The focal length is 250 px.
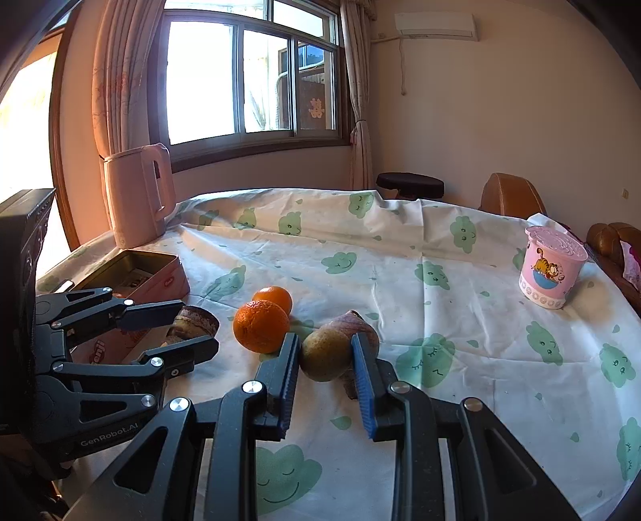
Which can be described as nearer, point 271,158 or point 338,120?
point 271,158

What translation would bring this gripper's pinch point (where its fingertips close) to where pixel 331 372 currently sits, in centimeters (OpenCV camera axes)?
(0.3, 0.8, -2.2)

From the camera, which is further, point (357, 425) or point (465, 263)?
point (465, 263)

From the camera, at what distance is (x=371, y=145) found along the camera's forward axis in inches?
88.72

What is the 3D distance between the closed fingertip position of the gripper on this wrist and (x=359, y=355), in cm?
3.2

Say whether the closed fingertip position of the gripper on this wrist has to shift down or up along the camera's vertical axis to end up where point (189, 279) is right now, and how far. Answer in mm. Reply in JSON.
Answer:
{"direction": "up", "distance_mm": 31}

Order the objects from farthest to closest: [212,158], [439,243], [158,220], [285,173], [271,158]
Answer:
[285,173] → [271,158] → [212,158] → [158,220] → [439,243]

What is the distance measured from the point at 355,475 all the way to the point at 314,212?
14.77 inches

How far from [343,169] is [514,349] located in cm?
227.1

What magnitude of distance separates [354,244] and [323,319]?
172 mm

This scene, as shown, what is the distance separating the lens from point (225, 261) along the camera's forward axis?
1.096 ft

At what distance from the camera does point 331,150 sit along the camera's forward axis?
77.58 inches

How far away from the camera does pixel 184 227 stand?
0.453 meters

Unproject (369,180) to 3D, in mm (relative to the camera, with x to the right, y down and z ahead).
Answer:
(463, -946, 2279)

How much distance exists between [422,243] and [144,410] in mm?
369

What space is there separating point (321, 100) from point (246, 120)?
0.915 metres

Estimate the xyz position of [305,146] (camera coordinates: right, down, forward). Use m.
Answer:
(-0.138, -1.012, 1.724)

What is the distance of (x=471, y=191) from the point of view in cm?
192.9

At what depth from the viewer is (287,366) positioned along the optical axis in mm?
90

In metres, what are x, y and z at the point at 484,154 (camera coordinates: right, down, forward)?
(1.475, -1.106, 1.684)

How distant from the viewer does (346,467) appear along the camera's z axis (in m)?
0.116

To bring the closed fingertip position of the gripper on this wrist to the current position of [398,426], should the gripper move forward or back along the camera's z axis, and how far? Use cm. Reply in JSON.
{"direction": "back", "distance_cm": 6.7}

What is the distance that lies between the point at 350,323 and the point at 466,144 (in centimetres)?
241.2

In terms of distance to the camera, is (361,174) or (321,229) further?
(361,174)

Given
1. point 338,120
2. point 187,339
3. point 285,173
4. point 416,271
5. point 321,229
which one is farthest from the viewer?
point 338,120

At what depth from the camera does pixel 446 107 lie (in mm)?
1680

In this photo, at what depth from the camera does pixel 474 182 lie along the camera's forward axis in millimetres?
1876
